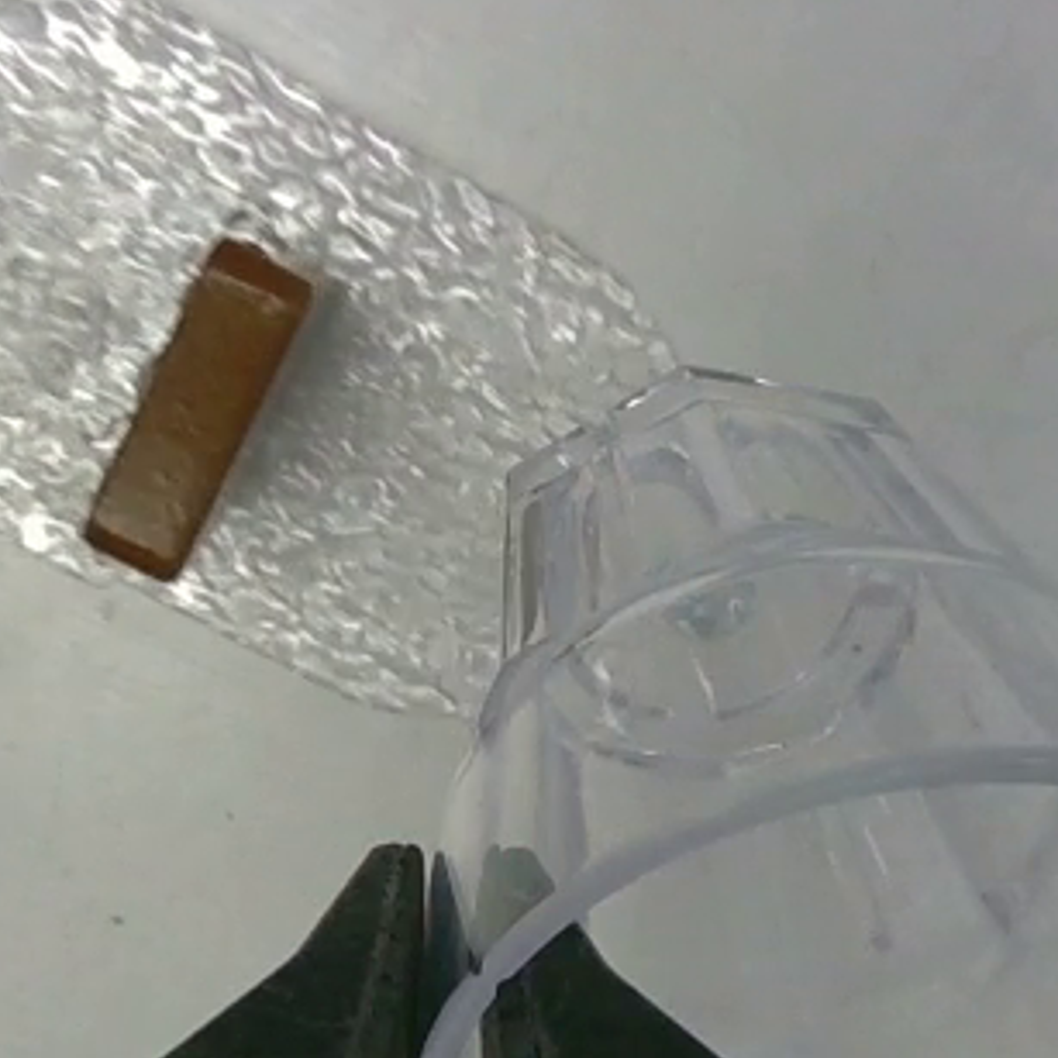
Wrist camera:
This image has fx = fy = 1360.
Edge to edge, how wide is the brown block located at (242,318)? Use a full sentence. To fit around the brown block located at (242,318), the fingers should spread 0.7 inches.
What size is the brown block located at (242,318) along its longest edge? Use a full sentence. In real life, the brown block located at (242,318) is about 2.3 inches long.
